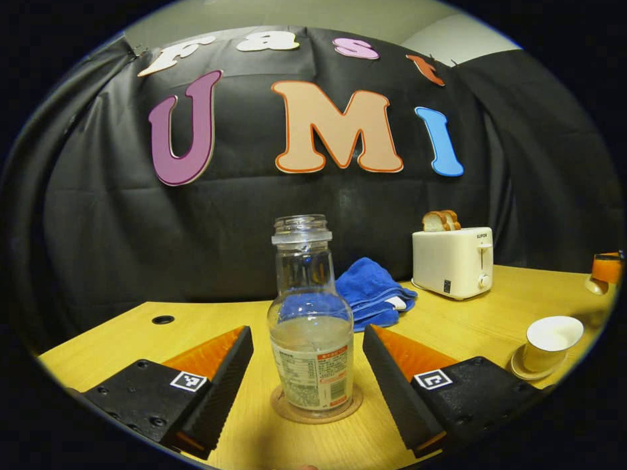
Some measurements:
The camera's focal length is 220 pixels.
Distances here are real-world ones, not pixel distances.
Can you measure the spot at pixel [335, 332] to the spot at pixel [134, 274]?
Answer:
555mm
Which of the spot at pixel [378, 163] and the spot at pixel [335, 332] is at the greater distance from the camera?
Answer:
the spot at pixel [378, 163]
So how far away from us is the spot at pixel [370, 140] in this picture?
Answer:
472mm
Which is further off, the spot at pixel [165, 113] or the spot at pixel [444, 145]?
Answer:
the spot at pixel [444, 145]
Quick one: depth of the spot at pixel [200, 221]?
Answer:
424mm
distance camera the spot at pixel [134, 274]
Answer:
398mm
How far off is the spot at pixel [165, 113] from the spot at pixel [370, 140]?
Answer:
529mm
Compute the norm of the vector from the spot at pixel [200, 221] to the spot at pixel [444, 145].
Answer:
728mm
